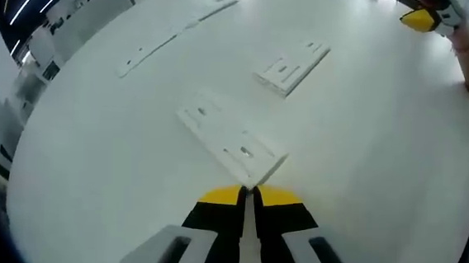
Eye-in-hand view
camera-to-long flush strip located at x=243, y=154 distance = 6 inches
